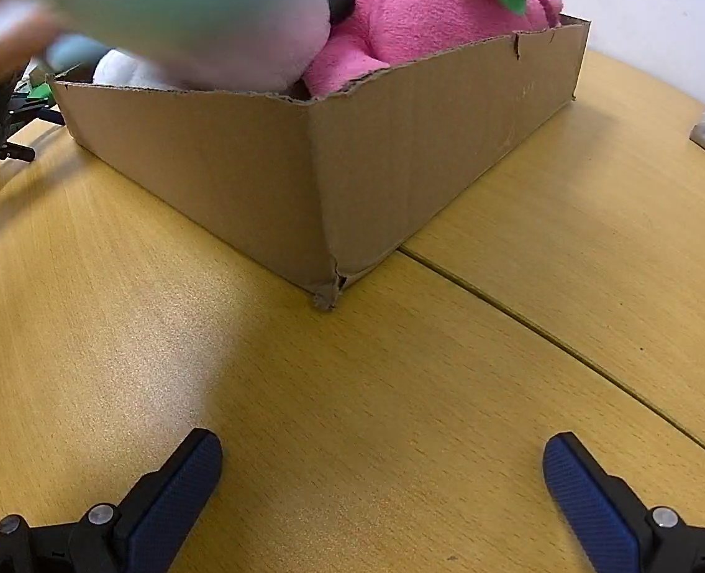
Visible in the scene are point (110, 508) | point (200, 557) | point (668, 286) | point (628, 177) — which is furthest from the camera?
point (628, 177)

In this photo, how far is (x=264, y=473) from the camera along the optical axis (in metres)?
0.107

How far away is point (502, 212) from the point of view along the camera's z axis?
0.183 meters

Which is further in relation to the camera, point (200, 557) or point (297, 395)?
point (297, 395)

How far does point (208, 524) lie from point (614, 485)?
11.6cm

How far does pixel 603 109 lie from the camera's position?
30.2 cm

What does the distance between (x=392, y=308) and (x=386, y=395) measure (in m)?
0.037

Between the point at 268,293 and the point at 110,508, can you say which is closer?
the point at 110,508

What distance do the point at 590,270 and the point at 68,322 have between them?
257mm

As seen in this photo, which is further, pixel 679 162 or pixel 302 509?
pixel 679 162

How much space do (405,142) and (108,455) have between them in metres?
0.156

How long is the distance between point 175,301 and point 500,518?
0.499ft

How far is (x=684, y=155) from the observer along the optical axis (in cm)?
25.2

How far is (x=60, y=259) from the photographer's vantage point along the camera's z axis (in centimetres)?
18.9

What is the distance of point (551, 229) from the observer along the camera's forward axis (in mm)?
174

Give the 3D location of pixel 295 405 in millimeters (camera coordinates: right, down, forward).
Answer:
(-19, 39, 123)

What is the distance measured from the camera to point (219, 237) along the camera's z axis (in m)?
0.180

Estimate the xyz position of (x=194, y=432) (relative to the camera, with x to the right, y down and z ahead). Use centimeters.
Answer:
(-4.8, 4.2, 10.2)

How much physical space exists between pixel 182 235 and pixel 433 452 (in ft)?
0.523

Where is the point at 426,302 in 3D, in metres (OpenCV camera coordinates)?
(0.029, 0.006, 0.147)

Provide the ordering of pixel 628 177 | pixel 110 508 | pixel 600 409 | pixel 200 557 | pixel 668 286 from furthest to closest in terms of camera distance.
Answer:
1. pixel 628 177
2. pixel 668 286
3. pixel 600 409
4. pixel 200 557
5. pixel 110 508

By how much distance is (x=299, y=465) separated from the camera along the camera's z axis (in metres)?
0.109

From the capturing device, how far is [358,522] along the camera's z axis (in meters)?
0.096
